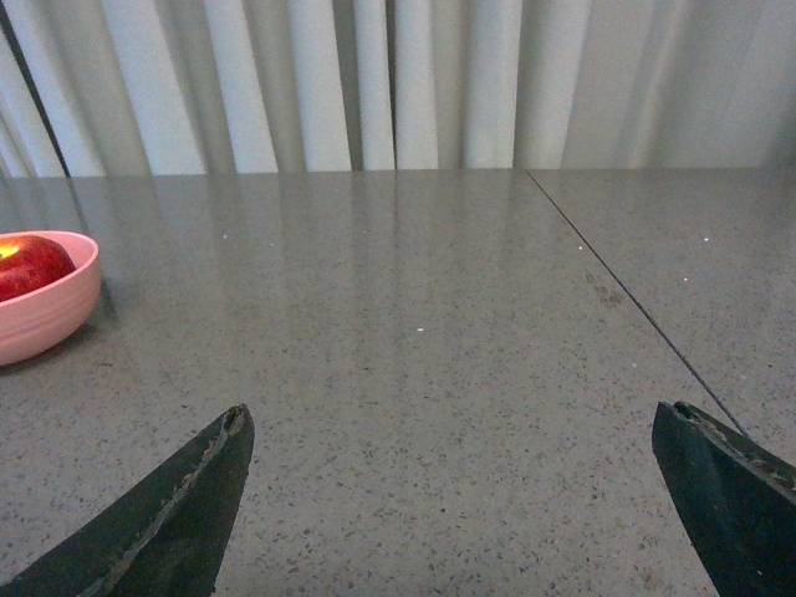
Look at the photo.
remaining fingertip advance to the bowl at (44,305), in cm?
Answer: The bowl at (44,305): 17.9 centimetres.
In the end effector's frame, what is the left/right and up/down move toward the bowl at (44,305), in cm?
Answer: You'd move 22.2 centimetres to the left and 7.9 centimetres down.
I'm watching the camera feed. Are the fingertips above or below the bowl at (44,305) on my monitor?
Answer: In the photo, the fingertips are below the bowl at (44,305).
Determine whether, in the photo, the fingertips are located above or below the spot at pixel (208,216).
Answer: In the photo, the fingertips are below the spot at pixel (208,216).
